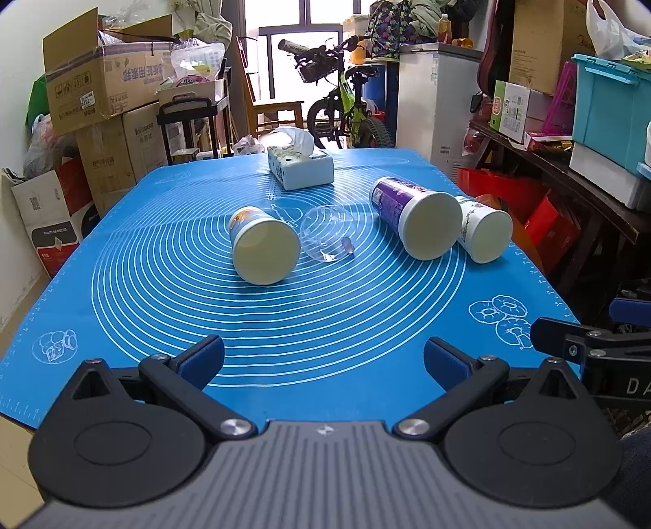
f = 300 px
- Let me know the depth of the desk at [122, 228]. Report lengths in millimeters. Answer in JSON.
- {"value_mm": 426}
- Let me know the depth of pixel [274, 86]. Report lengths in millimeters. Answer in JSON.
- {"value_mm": 2711}
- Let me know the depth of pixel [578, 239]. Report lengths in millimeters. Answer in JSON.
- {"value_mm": 677}
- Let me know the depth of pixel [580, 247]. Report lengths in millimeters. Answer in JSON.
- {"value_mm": 607}
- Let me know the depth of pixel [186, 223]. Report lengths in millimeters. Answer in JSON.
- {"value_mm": 421}
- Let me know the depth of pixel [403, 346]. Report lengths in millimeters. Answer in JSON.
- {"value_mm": 244}
